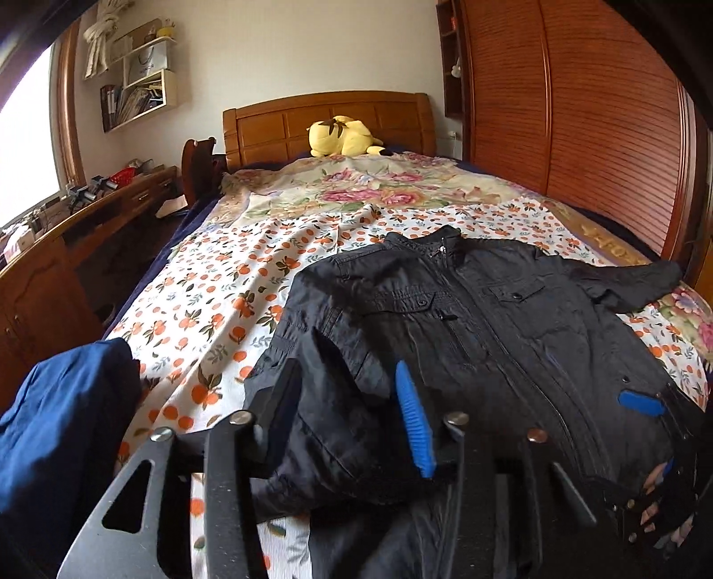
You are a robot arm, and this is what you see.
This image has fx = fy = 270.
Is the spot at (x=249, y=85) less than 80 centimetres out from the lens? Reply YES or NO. NO
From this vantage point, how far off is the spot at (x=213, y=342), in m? roughly 0.345 metres
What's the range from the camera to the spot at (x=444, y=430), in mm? roughly 74 millimetres
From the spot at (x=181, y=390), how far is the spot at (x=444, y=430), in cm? roughly 32.9 centimetres
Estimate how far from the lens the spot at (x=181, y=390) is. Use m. roughly 0.285 metres
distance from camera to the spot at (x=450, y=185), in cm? roughly 105.1 centimetres
